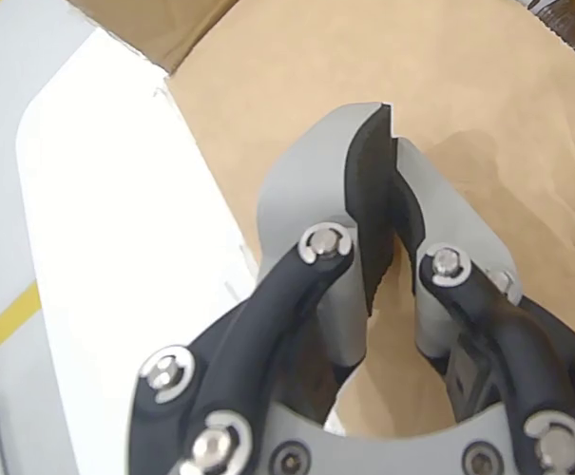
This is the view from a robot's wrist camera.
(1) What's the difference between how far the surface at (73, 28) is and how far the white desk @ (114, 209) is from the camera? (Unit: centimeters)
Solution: Something like 124.8 cm.
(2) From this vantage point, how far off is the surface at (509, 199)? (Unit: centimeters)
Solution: Maybe 10.6 cm.
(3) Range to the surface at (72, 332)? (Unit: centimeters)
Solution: Looks like 51.1 cm.
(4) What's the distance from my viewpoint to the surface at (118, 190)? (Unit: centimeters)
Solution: It's about 48.1 cm away.
